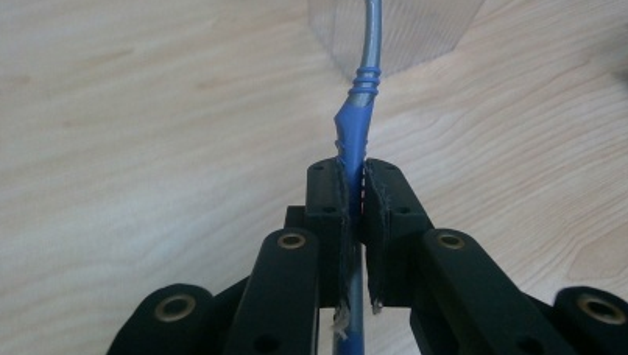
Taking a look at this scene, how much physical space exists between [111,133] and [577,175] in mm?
322

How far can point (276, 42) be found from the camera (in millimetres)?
269

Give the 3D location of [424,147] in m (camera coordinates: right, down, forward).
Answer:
(0.077, -0.021, 0.235)

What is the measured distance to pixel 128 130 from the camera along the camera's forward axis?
8.98 inches

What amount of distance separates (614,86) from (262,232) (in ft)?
1.004

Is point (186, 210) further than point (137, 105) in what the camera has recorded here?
No

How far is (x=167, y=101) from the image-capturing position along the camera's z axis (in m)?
0.239

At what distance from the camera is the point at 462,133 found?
0.243 meters

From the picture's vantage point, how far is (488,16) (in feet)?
0.979

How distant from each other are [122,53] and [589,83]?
37.2 centimetres

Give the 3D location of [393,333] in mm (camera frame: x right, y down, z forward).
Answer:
(43, 86, 183)

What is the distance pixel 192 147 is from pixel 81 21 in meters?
0.151

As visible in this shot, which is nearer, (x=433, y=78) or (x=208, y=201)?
(x=208, y=201)

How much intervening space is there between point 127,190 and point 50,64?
12.4 cm

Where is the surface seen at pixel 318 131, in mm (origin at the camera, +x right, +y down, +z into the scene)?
(3, -32, 236)

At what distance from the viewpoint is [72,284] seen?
0.607ft

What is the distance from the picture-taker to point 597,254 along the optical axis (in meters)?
0.209

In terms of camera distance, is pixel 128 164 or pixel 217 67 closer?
pixel 128 164

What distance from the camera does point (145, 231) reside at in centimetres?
19.9

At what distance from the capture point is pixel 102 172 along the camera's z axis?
21.4 cm

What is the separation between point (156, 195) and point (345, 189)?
15.6 centimetres
